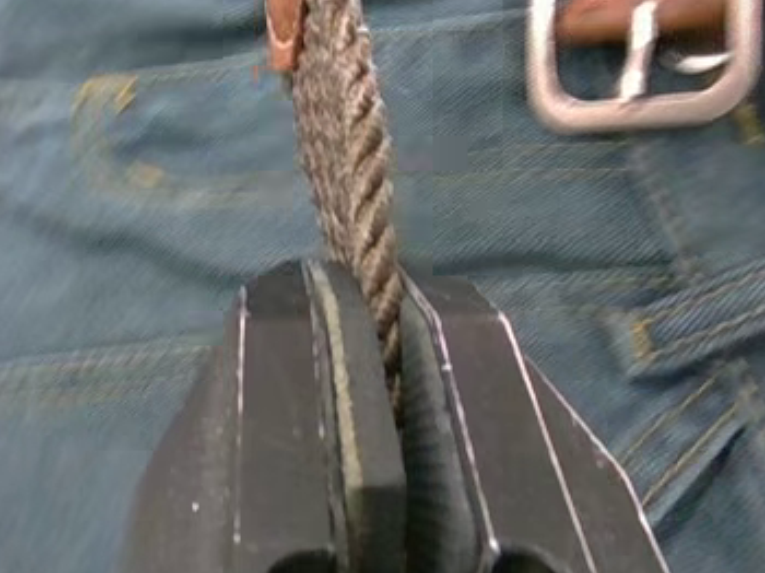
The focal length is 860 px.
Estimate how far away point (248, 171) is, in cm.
20.9
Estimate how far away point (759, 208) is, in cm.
15.3
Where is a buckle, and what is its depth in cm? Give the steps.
Location: (639, 110)
Endpoints: (530, 9), (761, 9)
Size in the image = 761 − 530 = 231 px
True size ≈ 4.6 cm
Depth = focal length × true size ÷ size in the image = 860 × 4.6 ÷ 231 = 17.1 cm
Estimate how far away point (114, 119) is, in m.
0.238
